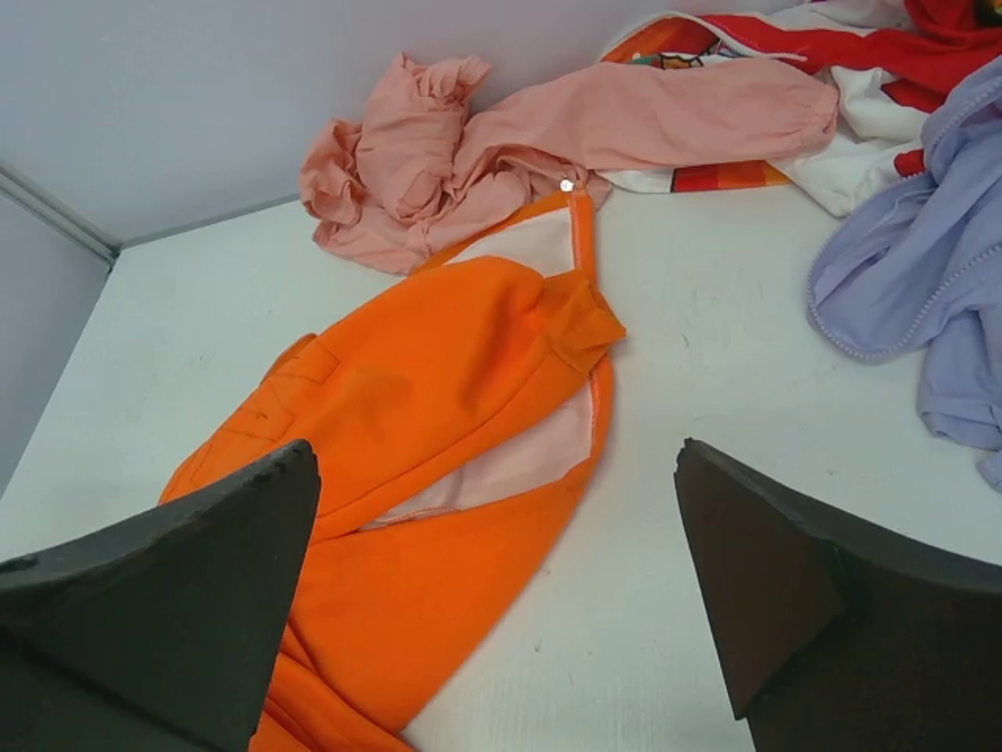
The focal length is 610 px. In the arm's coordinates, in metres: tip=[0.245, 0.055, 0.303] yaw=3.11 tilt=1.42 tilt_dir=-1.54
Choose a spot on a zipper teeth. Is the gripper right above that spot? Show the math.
Zipper teeth: pixel (976, 102)
Going straight down, the gripper lands at: (676, 624)
Gap right in the picture ≈ 0.230 m
Gap up in the picture ≈ 0.275 m
Picture right, in the arm's axes = (cos(yaw), sin(yaw)) = (cos(3.11), sin(3.11)) = (-1.000, 0.032)
Picture up, in the arm's axes = (-sin(yaw), cos(yaw)) = (-0.032, -1.000)
Move = gap right * picture right + gap up * picture up = 0.230 * (-1.000, 0.032) + 0.275 * (-0.032, -1.000) = (-0.239, -0.268) m
Goal = tip + move = (0.245, 0.055) + (-0.239, -0.268) = (0.006, -0.213) m
Length of the move = sqrt((-0.239)^2 + (-0.268)^2) = 0.359 m
Lined up (within 0.02 m)? 0.359 >= 0.02, so no
